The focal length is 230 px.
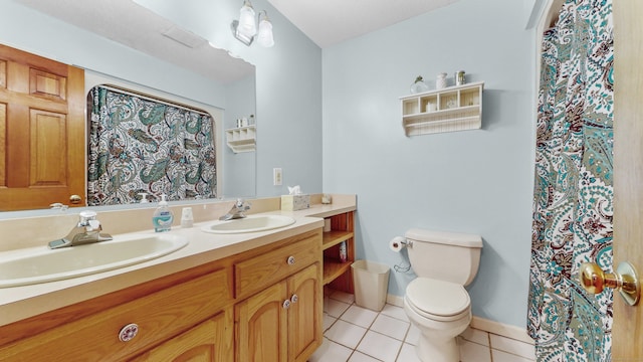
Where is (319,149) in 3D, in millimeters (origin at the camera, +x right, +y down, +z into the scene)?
(-15, -308, 2252)

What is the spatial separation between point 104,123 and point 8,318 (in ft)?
2.79

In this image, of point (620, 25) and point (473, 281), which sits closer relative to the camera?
point (620, 25)

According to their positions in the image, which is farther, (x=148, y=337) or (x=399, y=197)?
(x=399, y=197)

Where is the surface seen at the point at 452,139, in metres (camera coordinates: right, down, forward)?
(0.96, -0.30, 1.69)

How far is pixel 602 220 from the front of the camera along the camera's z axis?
612 mm

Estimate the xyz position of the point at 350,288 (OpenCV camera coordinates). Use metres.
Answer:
(0.26, 0.98, 2.12)

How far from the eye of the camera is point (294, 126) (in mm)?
2002

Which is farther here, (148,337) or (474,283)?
(474,283)

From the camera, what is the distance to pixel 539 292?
129cm

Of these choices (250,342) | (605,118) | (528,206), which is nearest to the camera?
(605,118)

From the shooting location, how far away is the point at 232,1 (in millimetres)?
1459

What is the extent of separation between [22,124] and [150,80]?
1.62ft

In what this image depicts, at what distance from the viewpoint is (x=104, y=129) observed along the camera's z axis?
39.9 inches

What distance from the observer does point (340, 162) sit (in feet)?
7.16

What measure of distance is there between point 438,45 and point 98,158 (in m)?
2.18

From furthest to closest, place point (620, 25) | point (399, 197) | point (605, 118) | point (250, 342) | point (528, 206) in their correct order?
1. point (399, 197)
2. point (528, 206)
3. point (250, 342)
4. point (605, 118)
5. point (620, 25)

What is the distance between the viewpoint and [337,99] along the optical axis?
2.20 metres

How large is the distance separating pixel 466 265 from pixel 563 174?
746mm

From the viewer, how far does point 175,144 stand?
125cm

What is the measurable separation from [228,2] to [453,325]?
2.24m

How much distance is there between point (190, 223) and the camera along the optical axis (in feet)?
3.73

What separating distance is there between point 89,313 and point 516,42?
2.37 metres
